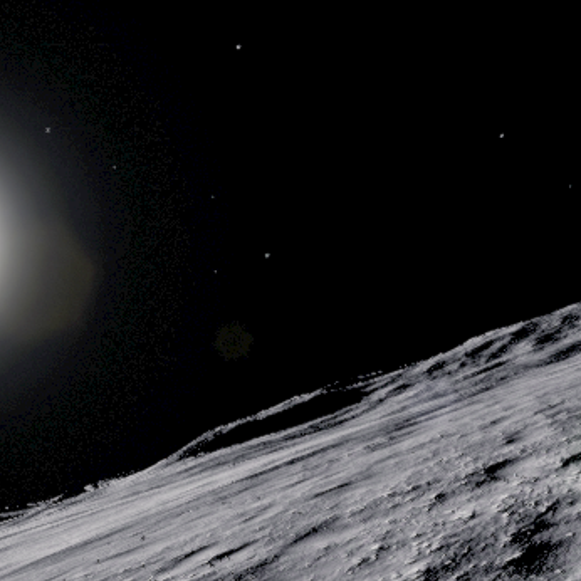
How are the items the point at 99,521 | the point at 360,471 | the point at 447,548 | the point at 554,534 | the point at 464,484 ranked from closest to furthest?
the point at 554,534 → the point at 447,548 → the point at 464,484 → the point at 360,471 → the point at 99,521

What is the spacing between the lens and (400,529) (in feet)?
14.9

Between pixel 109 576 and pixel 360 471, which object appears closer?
pixel 109 576

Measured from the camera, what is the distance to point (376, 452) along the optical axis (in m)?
11.1

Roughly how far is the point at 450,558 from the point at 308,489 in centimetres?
589

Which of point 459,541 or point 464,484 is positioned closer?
point 459,541

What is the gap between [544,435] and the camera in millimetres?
6419

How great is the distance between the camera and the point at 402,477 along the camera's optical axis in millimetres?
6982

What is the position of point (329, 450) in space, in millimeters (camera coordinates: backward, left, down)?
(-16928, -1316, 5364)

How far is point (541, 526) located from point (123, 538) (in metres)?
11.1

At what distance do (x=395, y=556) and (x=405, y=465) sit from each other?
4.13 meters

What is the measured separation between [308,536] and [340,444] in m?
13.5

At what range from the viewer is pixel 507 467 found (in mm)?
5440

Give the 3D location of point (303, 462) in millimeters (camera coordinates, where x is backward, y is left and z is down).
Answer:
(-15897, -410, 5401)

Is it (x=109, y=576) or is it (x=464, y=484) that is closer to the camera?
(x=464, y=484)

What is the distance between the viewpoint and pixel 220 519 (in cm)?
896

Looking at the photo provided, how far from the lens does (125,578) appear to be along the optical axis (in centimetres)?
679

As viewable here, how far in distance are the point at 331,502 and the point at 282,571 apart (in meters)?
2.55

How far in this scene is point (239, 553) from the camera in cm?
589

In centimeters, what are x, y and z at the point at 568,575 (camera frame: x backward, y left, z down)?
(-265, -152, 156)

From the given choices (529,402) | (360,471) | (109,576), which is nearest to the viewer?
(109,576)

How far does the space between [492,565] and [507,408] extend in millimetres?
8279

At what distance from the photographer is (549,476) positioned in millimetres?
4568
